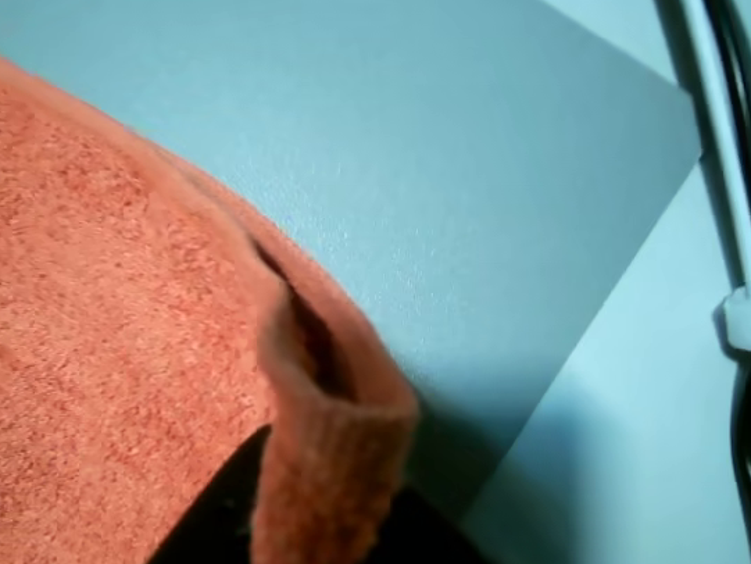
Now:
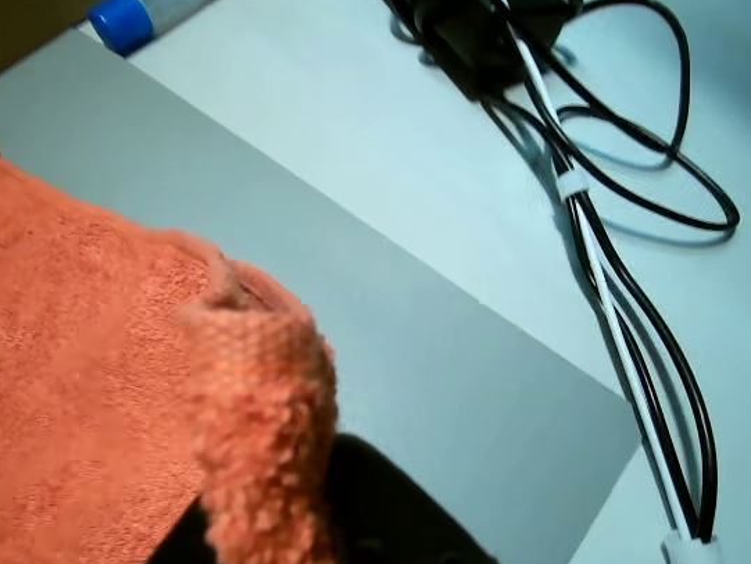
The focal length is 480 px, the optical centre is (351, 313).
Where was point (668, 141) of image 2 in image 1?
out of view
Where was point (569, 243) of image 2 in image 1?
out of view
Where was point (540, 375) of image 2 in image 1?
[542, 67]
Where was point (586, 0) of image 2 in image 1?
out of view
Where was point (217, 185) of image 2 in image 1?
out of view
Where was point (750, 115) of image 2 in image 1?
out of view
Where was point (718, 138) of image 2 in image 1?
out of view
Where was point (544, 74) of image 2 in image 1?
out of view
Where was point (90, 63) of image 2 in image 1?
out of view
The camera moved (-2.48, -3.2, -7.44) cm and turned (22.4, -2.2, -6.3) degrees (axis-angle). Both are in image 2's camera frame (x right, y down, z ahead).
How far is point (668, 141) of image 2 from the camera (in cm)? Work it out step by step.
Match in image 1: out of view, so can't triangulate
Depth ≈ 26.1 cm
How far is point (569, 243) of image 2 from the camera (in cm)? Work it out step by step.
Match in image 1: out of view, so can't triangulate
Depth ≈ 23.4 cm
